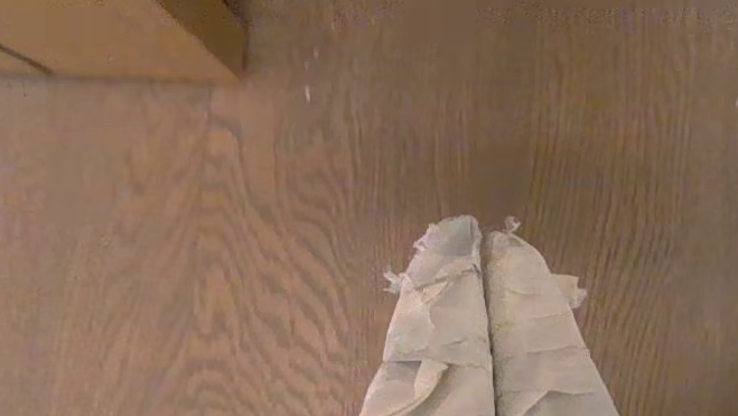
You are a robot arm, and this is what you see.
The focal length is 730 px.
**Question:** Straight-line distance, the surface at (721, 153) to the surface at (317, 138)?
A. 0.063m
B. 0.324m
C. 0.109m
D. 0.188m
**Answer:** B

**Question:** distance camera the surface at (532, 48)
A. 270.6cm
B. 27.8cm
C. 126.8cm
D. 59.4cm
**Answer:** D

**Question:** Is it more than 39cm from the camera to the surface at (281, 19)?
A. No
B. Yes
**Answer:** B

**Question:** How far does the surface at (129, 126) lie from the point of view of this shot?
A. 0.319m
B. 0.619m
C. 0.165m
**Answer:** B

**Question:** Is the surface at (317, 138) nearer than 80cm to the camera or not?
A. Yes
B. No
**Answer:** A

